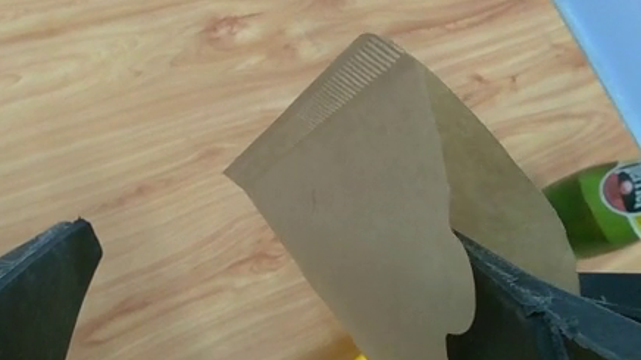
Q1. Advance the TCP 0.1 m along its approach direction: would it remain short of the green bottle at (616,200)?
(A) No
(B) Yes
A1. (B) Yes

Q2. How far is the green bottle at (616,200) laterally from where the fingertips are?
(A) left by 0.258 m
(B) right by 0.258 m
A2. (B) right by 0.258 m

